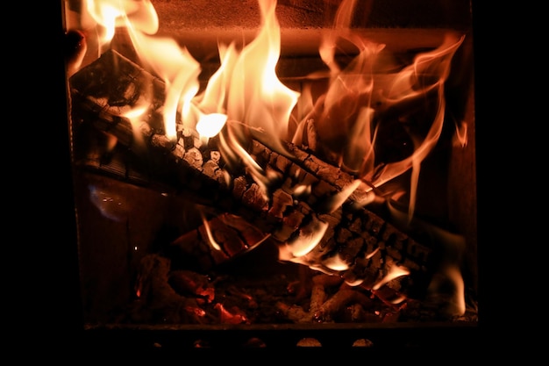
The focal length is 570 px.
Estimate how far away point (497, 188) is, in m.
0.34
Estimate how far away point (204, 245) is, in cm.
50.1
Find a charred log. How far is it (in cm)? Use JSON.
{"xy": [238, 184], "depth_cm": 43.8}
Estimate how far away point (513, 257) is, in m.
0.34
